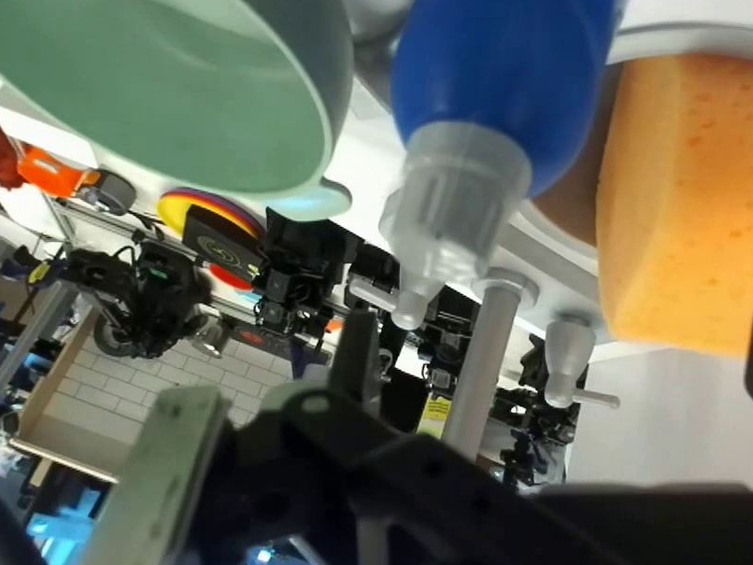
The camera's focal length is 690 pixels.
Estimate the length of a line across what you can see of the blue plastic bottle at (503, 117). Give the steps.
Physical size ≈ 4.0 cm
Edges: (393, 82), (581, 143)
Apparent size = √((581 - 393)² + (143 - 82)²) = 198 px
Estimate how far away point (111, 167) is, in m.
1.061
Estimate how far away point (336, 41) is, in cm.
18.5
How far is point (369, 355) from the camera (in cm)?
13.4
